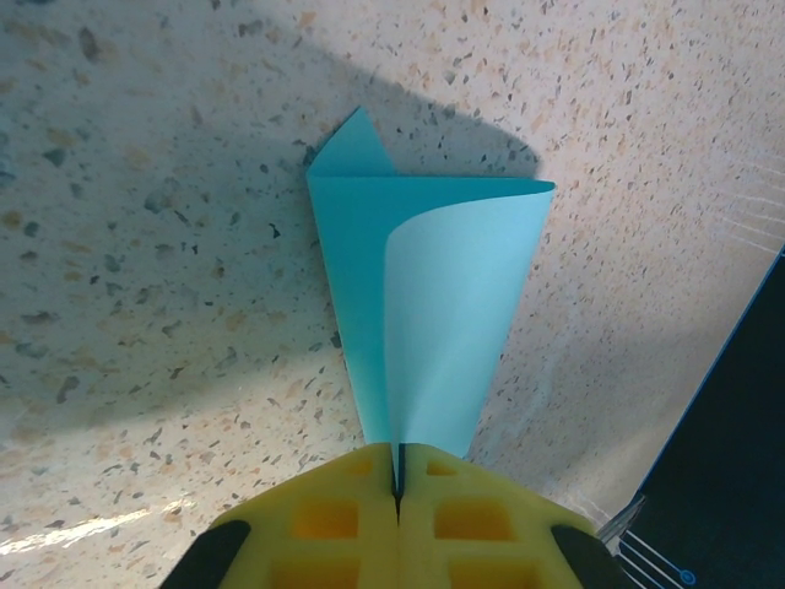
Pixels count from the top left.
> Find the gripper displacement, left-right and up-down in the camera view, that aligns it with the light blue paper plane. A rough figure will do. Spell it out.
Right by one centimetre, then up by three centimetres.
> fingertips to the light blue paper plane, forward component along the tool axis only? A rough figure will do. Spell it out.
Four centimetres.
